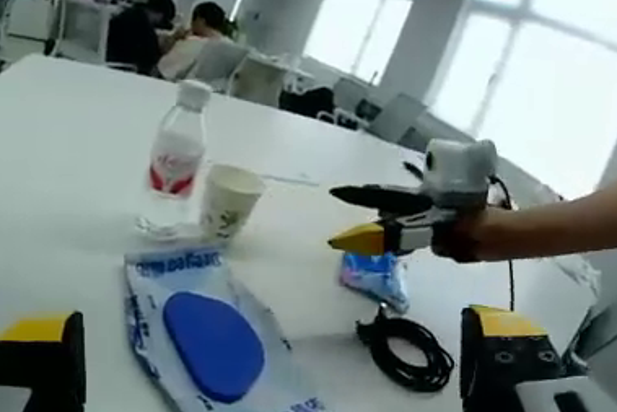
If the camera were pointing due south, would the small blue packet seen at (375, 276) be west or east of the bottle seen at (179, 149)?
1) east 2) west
2
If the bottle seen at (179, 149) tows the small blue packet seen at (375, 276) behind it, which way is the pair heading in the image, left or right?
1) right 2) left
2
